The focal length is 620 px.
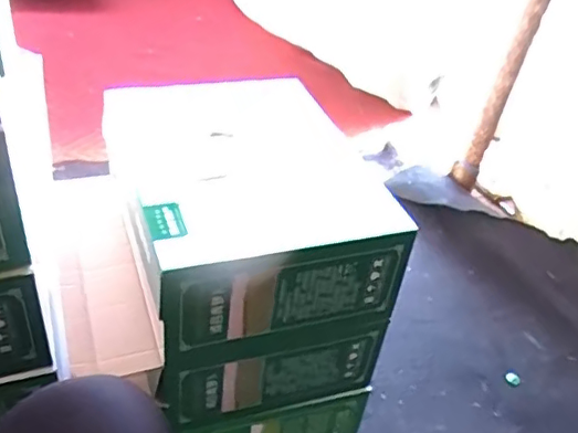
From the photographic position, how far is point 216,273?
1.924 ft

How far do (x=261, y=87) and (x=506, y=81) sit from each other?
702mm

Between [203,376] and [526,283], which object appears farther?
[526,283]

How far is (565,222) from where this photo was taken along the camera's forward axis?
1351mm

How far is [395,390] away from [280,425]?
0.287 m

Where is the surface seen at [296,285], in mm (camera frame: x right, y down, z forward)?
(8, 72, 643)

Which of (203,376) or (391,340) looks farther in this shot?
(391,340)

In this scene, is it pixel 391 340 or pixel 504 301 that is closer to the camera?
pixel 391 340

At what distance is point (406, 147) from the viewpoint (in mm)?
1781

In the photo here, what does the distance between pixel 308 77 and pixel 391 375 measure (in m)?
1.146

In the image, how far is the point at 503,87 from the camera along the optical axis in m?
1.354

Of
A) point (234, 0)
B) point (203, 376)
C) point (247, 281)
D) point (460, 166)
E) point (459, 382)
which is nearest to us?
point (247, 281)

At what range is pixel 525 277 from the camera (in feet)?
4.033

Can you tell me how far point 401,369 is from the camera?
105.6 centimetres

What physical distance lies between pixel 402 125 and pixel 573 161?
57.6 centimetres

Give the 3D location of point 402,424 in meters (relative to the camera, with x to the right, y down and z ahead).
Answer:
(0.177, 0.324, 0.967)

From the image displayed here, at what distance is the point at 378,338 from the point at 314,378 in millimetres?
93

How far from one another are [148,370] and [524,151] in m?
1.149

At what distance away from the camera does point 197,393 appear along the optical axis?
70.5cm

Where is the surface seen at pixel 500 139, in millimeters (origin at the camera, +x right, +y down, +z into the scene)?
(521, -190, 1547)

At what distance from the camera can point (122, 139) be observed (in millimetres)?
865

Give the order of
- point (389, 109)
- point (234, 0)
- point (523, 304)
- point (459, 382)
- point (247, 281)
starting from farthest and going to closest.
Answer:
point (234, 0) → point (389, 109) → point (523, 304) → point (459, 382) → point (247, 281)

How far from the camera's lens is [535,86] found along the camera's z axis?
4.809 ft
